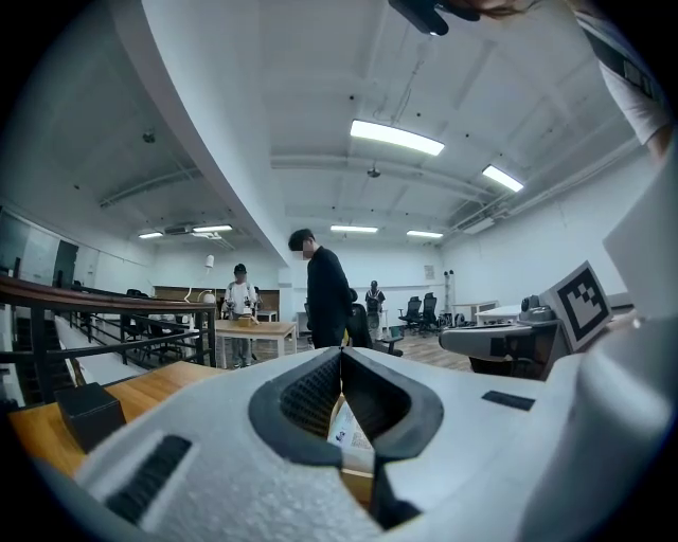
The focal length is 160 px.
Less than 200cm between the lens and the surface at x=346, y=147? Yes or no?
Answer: No
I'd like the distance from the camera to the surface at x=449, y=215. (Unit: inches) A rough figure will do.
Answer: Approximately 174in.
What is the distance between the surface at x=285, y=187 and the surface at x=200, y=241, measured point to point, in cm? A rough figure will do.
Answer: Close to 371cm.
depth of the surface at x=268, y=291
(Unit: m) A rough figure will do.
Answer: Approximately 4.72m.
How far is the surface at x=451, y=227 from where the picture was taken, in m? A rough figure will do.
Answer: Roughly 4.50m.
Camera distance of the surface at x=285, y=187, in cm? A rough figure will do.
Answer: Maybe 328cm.
